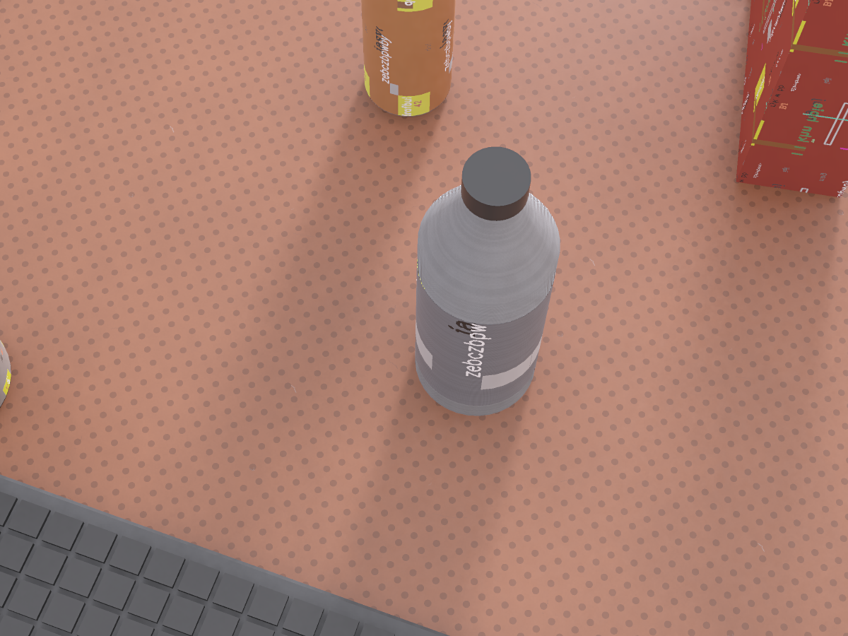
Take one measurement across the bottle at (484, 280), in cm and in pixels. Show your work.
Physical span ≈ 6.5 cm
Endpoints: (417, 267), (550, 294)
Apparent span = √((550 − 417)² + (294 − 267)²) = 136 px
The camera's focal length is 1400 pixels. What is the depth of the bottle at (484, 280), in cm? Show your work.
Depth = focal length × physical span / apparent span = 1400 × 6.5 / 136 = 66.9 cm
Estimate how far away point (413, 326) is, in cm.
78.9
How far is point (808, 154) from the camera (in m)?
0.795
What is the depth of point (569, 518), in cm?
74.2
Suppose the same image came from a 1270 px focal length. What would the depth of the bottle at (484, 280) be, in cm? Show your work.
Depth = focal length × physical span / apparent span = 1270 × 6.5 / 136 = 60.7 cm
